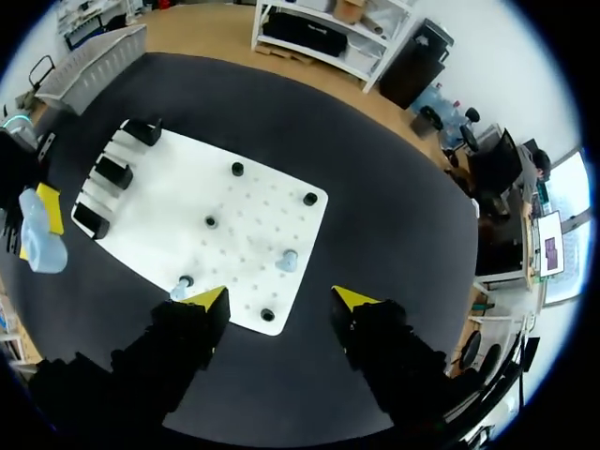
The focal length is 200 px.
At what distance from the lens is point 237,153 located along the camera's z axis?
0.211 m

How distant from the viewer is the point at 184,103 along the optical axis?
216mm

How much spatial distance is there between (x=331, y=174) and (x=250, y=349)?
0.696ft

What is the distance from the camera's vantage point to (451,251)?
251mm

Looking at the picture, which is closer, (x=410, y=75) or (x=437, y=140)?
(x=410, y=75)

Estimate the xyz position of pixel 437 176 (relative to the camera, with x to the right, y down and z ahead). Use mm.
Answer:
(278, -79, 285)

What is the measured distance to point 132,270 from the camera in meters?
0.155

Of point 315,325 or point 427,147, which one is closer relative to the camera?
point 315,325

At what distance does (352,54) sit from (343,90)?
36.2cm

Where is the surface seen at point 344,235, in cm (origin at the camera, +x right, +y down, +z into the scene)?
(6.3, 1.8, 21.3)

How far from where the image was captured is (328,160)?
0.234 m

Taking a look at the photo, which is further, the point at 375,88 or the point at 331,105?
the point at 375,88

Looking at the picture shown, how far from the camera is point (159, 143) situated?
0.622 feet

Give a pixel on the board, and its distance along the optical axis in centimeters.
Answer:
[179, 187], 18.4 centimeters

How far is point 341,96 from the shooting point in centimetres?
134.0

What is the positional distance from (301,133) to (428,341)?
14.24 inches

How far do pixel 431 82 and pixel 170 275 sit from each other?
81.45 inches

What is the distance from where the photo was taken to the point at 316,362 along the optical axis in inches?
6.75
